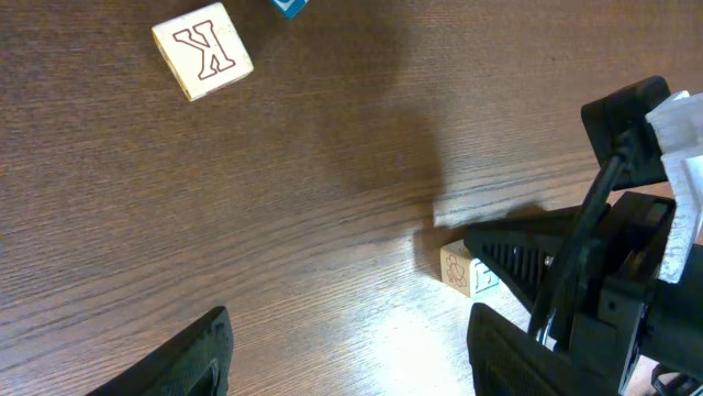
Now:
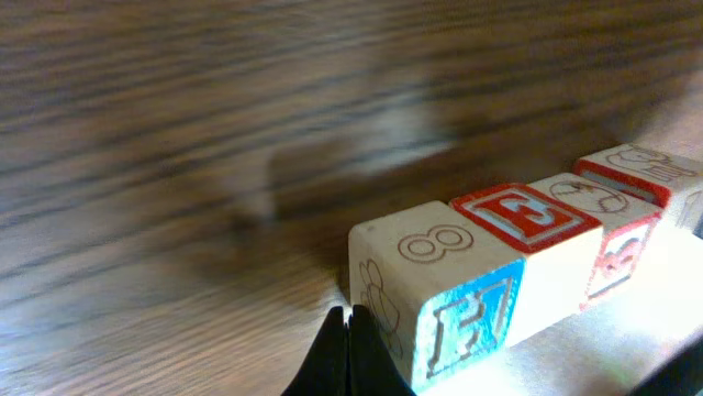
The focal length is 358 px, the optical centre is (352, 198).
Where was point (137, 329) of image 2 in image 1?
[320, 280]
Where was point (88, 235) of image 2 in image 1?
[316, 243]
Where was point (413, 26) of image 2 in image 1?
[414, 180]
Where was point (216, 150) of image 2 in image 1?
[353, 218]
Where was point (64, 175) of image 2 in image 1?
[315, 223]
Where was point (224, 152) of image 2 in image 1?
[355, 219]
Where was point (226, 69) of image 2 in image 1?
[359, 194]
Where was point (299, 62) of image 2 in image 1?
[378, 192]
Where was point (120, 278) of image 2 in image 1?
[320, 259]
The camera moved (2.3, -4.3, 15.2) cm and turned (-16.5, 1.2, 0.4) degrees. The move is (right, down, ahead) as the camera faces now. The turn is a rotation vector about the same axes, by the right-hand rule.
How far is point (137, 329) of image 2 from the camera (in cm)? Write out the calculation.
Same point in image 1: (320, 280)
Lens distortion: small
Corrected for the turn = (320, 280) rotated by (16.5, -1.2, -0.4) degrees = (313, 176)
Parallax in x = 313 − 137 = 176 px
Pixels from centre = 313 − 352 = -39 px
Depth = (focal length × move right − pixels from centre × move ahead) ÷ parallax = (358 × 2.3 − (-39) × 15.2) ÷ 176 = (823.4 − (-592.8)) ÷ 176 = 1416.2 ÷ 176 = 8.0 cm
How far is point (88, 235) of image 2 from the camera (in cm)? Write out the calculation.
Same point in image 1: (316, 243)
Lens distortion: small
Corrected for the turn = (316, 243) rotated by (16.5, -1.2, -0.4) degrees = (308, 139)
Parallax in x = 308 − 88 = 220 px
Pixels from centre = 308 − 352 = -44 px
Depth = (focal length × move right − pixels from centre × move ahead) ÷ parallax = (358 × 2.3 − (-44) × 15.2) ÷ 220 = (823.4 − (-668.8)) ÷ 220 = 1492.2 ÷ 220 = 6.8 cm
